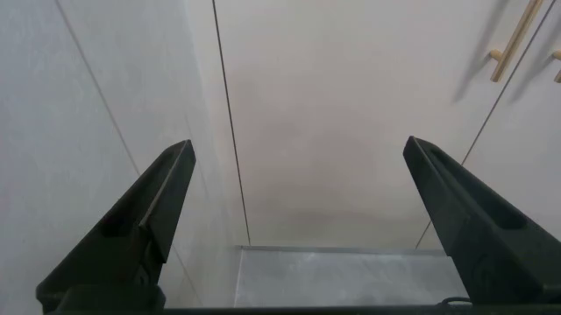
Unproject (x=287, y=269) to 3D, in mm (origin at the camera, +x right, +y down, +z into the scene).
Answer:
(18, 284, 757)

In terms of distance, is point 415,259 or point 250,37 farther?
point 415,259

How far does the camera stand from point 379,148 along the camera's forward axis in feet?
1.719

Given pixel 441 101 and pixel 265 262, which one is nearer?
pixel 441 101

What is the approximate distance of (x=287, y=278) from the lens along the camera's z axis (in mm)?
742

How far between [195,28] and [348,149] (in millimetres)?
322

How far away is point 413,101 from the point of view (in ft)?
1.489

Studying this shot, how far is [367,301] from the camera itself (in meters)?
0.706

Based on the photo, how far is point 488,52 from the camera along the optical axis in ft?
1.294

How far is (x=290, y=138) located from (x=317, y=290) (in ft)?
1.404

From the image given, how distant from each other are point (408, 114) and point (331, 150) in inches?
5.69

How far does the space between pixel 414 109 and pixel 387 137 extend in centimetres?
6.7

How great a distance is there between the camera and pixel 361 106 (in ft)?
1.523

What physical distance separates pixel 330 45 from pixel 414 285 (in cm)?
64.2

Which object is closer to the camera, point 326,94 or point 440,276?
point 326,94

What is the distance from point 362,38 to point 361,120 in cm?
13.9

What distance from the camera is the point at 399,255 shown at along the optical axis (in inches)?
30.92

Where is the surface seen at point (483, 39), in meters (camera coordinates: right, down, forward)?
(0.276, -0.166, 0.384)

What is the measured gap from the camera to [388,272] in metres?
0.750

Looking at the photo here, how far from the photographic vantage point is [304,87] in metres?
0.445

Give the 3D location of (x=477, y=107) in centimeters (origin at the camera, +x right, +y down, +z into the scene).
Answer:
(31.5, -8.8, 45.3)
